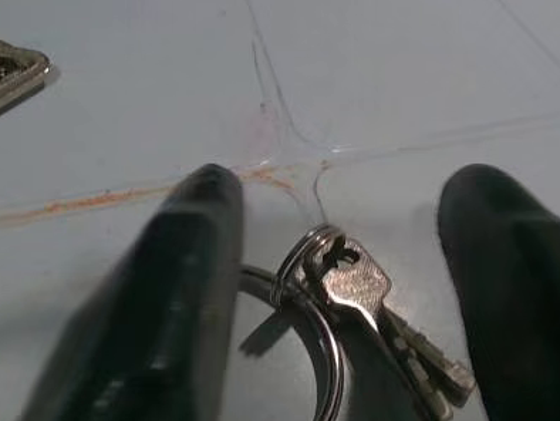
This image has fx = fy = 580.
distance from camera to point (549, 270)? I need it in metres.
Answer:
Approx. 0.068m
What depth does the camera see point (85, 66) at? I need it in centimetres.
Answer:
Approx. 14.8cm
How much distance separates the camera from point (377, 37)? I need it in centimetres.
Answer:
Approx. 18.7cm
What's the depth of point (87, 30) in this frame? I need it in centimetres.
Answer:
Approx. 16.0cm
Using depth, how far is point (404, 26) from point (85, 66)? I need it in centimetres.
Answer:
Approx. 10.8cm
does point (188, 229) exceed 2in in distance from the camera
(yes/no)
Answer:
Yes
